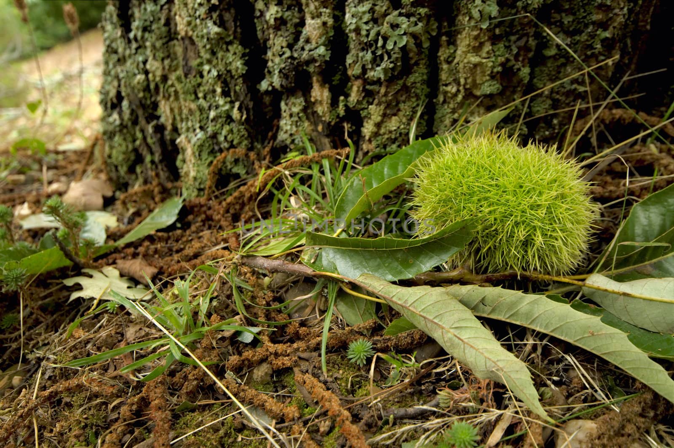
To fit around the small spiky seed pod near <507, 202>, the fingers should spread 88 mm.
